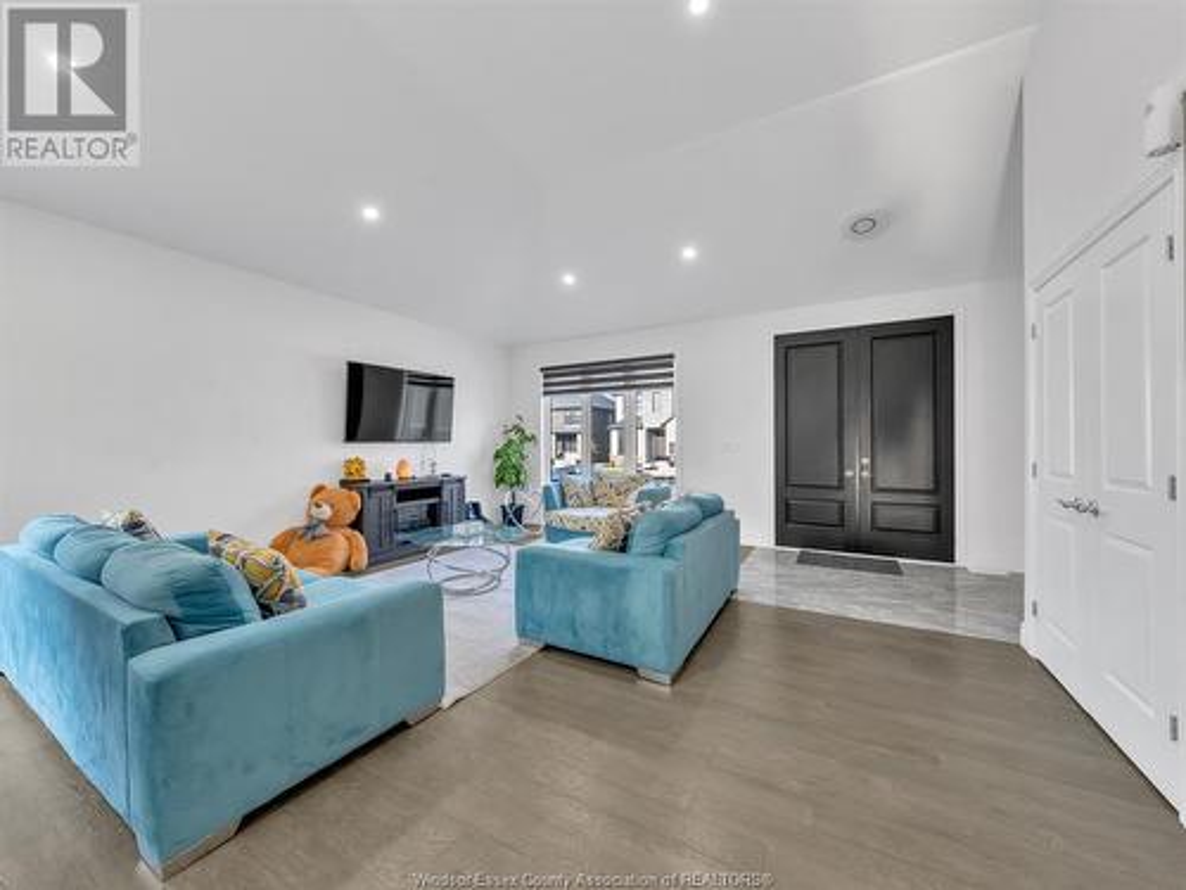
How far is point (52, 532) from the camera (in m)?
2.04
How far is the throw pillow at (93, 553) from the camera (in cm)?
172.2
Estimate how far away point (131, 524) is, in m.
2.27
